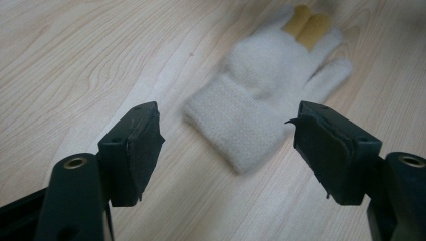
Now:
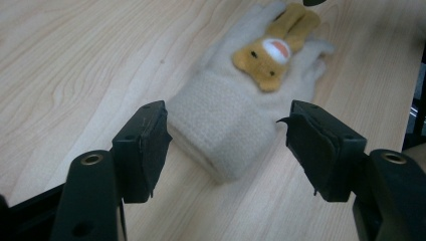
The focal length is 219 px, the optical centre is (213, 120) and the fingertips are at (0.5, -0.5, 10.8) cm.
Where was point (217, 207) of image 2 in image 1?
[236, 197]
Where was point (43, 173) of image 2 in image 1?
[77, 149]
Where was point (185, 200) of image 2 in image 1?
[206, 187]
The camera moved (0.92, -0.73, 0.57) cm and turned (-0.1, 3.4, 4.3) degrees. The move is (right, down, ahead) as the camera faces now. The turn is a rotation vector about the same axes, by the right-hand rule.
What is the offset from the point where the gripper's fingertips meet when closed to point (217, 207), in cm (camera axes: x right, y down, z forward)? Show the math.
Match in image 1: (236, 197)
Lens distortion: small
Without the rotation = (236, 197) rotated by (0.1, -3.4, -4.3) degrees = (229, 195)
Shift in x = 229 − 217 = 12 px
Pixels from centre = 229 − 213 = 16 px
Depth = (focal length × move right − pixels from centre × move ahead) ÷ shift = (219 × 0.92 − 16 × 0.57) ÷ 12 = (201.48 − 9.12) ÷ 12 = 192.36 ÷ 12 = 16.0 cm
Right of the camera = (x − centre x) × depth ÷ focal length = (217 − 213) × 16.0 ÷ 219 = 0.3 cm
Down from the camera = (y − centre y) × depth ÷ focal length = (207 − 120) × 16.0 ÷ 219 = 6.4 cm
Offset = (right, down, depth) − fingertips = (0.3, 6.4, 16.0) − (0.5, -0.5, 10.8) = (-0.2, 6.9, 5.2) cm
Between the fingers? no
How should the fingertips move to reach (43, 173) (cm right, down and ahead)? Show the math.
Match in image 1: (77, 149)
Lens distortion: small
Without the rotation = (77, 149) rotated by (0.1, -3.4, -4.3) degrees = (61, 161)
Shift in x = 61 − 43 = 18 px
Pixels from centre = 61 − 213 = -152 px
Depth = (focal length × move right − pixels from centre × move ahead) ÷ shift = (219 × 0.92 − (-152) × 0.57) ÷ 18 = (201.48 − (-86.64)) ÷ 18 = 288.12 ÷ 18 = 16.0 cm
Right of the camera = (x − centre x) × depth ÷ focal length = (43 − 213) × 16.0 ÷ 219 = -12.4 cm
Down from the camera = (y − centre y) × depth ÷ focal length = (173 − 120) × 16.0 ÷ 219 = 3.9 cm
Offset = (right, down, depth) − fingertips = (-12.4, 3.9, 16.0) − (0.5, -0.5, 10.8) = (-12.9, 4.4, 5.2) cm
Between the fingers? no
